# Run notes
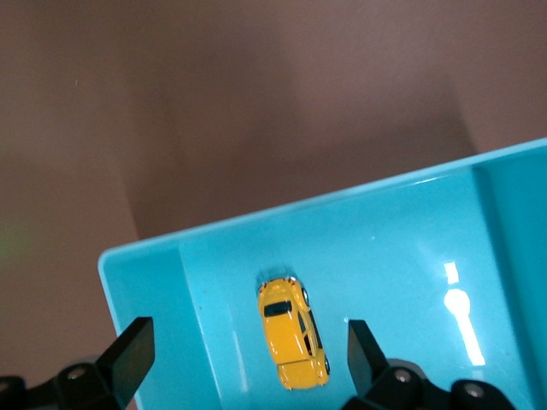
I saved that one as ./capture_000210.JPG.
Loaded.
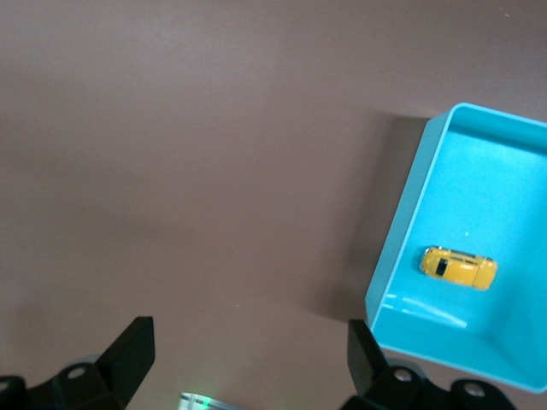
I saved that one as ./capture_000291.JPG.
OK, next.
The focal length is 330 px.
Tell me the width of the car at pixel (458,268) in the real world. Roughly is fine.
approx. 2 in

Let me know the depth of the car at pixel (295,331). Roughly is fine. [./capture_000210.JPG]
approx. 12 in

